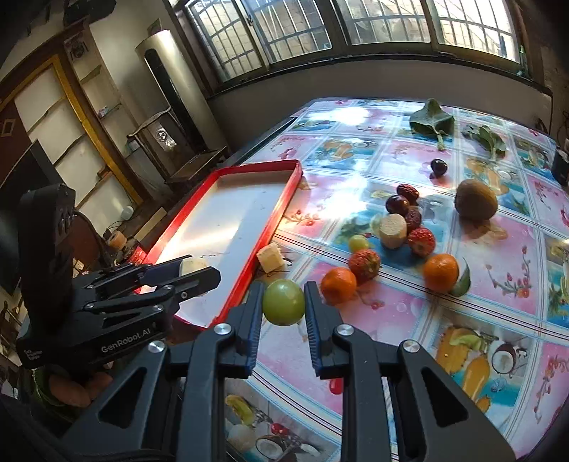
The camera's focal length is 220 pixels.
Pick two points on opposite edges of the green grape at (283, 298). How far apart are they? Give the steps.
Physical size ≈ 2.6 cm
Edge pixels: (283, 278), (283, 326)
Size in pixels = 326 - 278 = 48 px
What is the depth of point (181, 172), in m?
1.50
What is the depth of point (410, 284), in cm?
17.8
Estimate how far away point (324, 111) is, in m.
0.54
